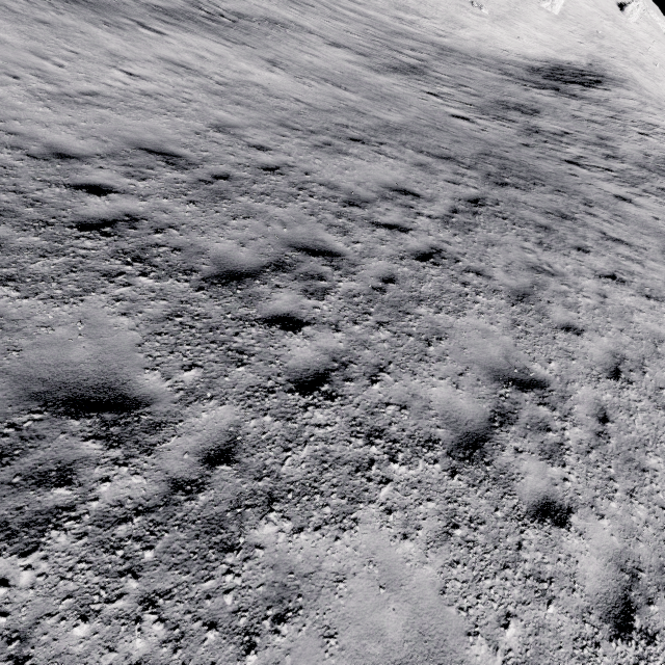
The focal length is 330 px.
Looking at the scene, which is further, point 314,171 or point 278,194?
point 314,171

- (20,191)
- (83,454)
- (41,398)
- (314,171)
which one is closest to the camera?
(83,454)

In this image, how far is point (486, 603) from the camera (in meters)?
3.20

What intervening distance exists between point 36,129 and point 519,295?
999 centimetres

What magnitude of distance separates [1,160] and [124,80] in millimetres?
4921

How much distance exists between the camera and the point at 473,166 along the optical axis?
38.2 ft

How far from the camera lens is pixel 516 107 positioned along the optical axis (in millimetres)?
21172

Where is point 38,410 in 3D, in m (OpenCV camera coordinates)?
(-2.83, 0.76, 3.20)

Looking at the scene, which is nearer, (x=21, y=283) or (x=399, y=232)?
(x=21, y=283)

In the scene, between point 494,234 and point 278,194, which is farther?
point 494,234

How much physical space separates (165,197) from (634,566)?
8.58 metres

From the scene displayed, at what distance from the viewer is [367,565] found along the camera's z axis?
10.2ft

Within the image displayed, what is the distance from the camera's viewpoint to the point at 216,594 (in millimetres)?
2682

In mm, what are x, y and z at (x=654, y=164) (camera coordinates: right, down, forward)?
(18588, -9699, 19219)

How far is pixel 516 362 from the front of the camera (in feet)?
18.3

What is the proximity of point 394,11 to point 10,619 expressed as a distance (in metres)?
54.5

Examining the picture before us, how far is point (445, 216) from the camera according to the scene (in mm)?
8484

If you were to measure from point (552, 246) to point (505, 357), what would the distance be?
5323 millimetres

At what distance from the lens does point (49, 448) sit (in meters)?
3.03

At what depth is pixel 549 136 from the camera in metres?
17.8

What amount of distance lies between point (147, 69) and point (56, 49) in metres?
2.04

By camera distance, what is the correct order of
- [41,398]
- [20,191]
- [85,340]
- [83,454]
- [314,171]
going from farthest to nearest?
[314,171] → [20,191] → [85,340] → [41,398] → [83,454]

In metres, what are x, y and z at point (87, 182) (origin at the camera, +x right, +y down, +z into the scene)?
(-4.17, -2.56, 5.67)
